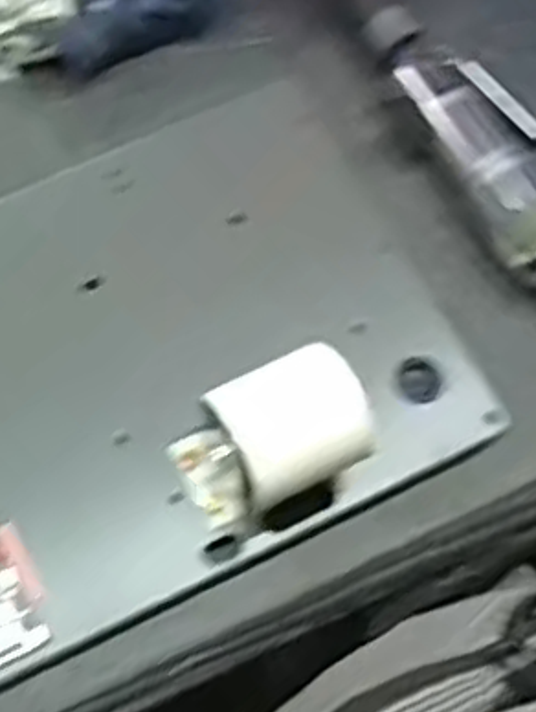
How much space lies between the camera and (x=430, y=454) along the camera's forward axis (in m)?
0.564

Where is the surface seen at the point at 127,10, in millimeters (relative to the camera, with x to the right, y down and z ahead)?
(-82, -197, 634)

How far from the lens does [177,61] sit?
2.191 ft

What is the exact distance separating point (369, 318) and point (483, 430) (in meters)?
0.085

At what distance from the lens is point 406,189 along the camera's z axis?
62.8 cm

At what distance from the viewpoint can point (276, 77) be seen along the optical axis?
25.45 inches

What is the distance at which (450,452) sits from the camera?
567mm

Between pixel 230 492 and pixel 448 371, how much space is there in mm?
137

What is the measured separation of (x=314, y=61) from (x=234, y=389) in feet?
0.810

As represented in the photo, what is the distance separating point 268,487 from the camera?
49.3 centimetres

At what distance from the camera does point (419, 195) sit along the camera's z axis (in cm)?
62.8

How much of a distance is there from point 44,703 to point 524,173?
1.228 feet

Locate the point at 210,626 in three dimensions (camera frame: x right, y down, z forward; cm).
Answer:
(-2.9, 13.6, 52.8)

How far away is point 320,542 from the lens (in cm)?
54.5

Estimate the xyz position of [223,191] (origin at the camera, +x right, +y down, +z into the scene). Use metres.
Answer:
(-0.026, -0.089, 0.601)

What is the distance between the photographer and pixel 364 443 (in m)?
0.501
